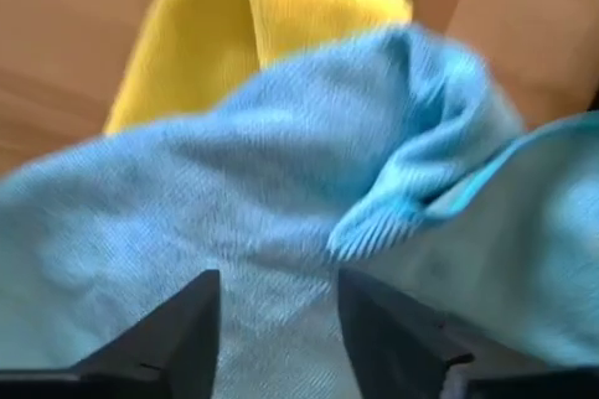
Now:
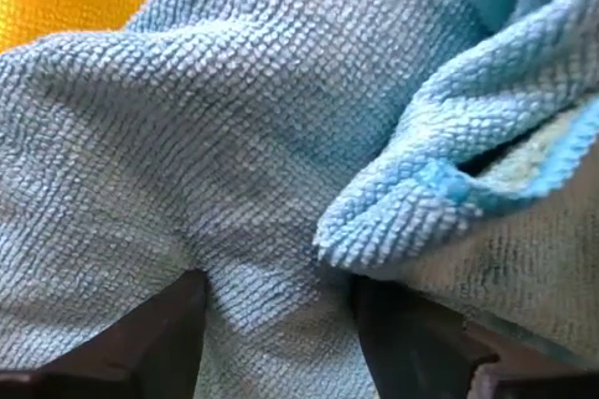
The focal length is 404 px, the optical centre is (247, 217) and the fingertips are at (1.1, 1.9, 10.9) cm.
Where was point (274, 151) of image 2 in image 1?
[301, 189]
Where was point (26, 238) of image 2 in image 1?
[133, 238]
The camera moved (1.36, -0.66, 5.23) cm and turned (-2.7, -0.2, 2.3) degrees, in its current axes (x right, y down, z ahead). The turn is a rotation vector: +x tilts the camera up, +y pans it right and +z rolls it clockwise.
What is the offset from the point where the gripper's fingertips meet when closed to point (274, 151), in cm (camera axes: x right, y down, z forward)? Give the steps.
Match in image 1: (301, 189)
Lens distortion: small
Corrected for the turn = (301, 189) rotated by (2.7, 0.2, -2.3) degrees = (301, 168)
Shift in x = 301 - 274 = 27 px
Pixels from centre = 301 - 247 = 54 px
Depth = (focal length · move right - pixels from centre · move ahead) / shift = (404 · 1.36 - 54 · 5.23) / 27 = (549.44 - 282.42) / 27 = 267.02 / 27 = 9.9 cm
Right of the camera = (x - centre x) · depth / focal length = (274 - 247) · 9.9 / 404 = 0.7 cm
Down from the camera = (y - centre y) · depth / focal length = (151 - 217) · 9.9 / 404 = -1.6 cm
Offset = (right, down, depth) - fingertips = (0.7, -1.6, 9.9) - (1.1, 1.9, 10.9) = (-0.4, -3.5, -1.0) cm
Would the fingertips close on that exact spot? no
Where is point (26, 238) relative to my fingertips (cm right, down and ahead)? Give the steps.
Match in image 1: (133, 238)
Lens distortion: small
Corrected for the turn = (133, 238) rotated by (2.7, 0.2, -2.3) degrees = (135, 223)
Shift in x = 135 - 26 = 109 px
Pixels from centre = 135 - 247 = -112 px
Depth = (focal length · move right - pixels from centre · move ahead) / shift = (404 · 1.36 - (-112) · 5.23) / 109 = (549.44 - (-585.76)) / 109 = 1135.2 / 109 = 10.4 cm
Right of the camera = (x - centre x) · depth / focal length = (26 - 247) · 10.4 / 404 = -5.7 cm
Down from the camera = (y - centre y) · depth / focal length = (238 - 217) · 10.4 / 404 = 0.5 cm
Offset = (right, down, depth) - fingertips = (-5.7, 0.5, 10.4) - (1.1, 1.9, 10.9) = (-6.8, -1.4, -0.5) cm
Would the fingertips close on that exact spot? no
